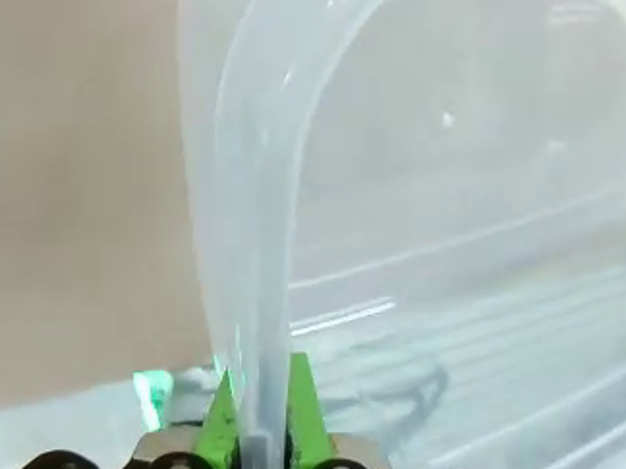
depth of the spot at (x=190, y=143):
9.1 inches.
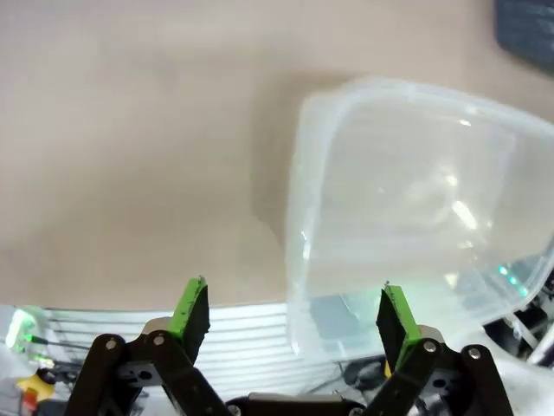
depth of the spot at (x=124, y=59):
7.6 inches.
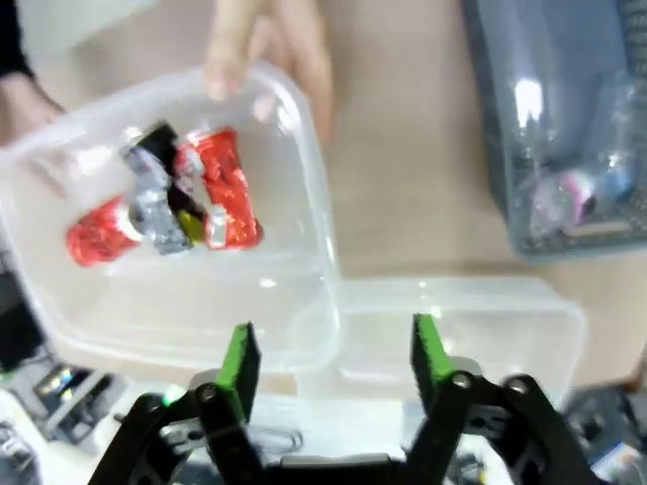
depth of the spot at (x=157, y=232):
11.1 inches.
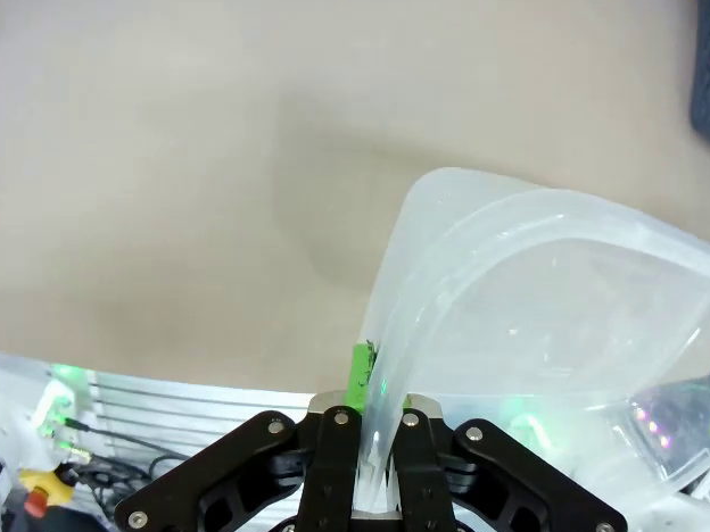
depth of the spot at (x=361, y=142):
10.4 inches.
